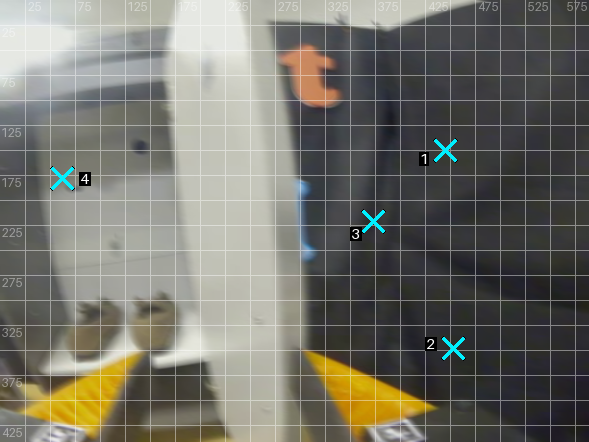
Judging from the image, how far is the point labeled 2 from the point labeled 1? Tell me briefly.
Approximately 65.9 cm.

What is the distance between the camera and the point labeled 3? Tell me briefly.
The point labeled 3 sits about 96.2 cm away.

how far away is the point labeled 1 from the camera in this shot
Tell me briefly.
That's 79.5 cm.

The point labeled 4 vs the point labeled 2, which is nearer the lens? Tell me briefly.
The closer one is the point labeled 4.

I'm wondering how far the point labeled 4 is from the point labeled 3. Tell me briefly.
About 88.0 cm.

